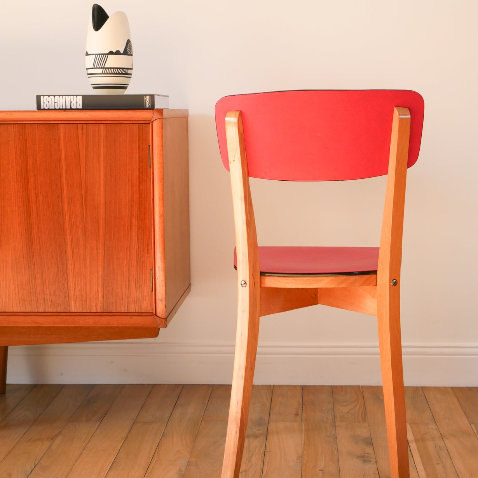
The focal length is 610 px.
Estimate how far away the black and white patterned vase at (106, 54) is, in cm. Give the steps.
Edge pixels: (98, 4), (98, 94)
Actual size ~ 24.7 cm
Size in the image = 94 - 4 = 90 px
Depth = focal length * actual size / size in the image = 610 * 24.7 / 90 = 167.4 cm
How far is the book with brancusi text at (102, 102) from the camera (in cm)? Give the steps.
Edge pixels: (36, 101), (168, 101)
Actual size ~ 34.6 cm
Size in the image = 168 - 36 = 132 px
Depth = focal length * actual size / size in the image = 610 * 34.6 / 132 = 159.9 cm
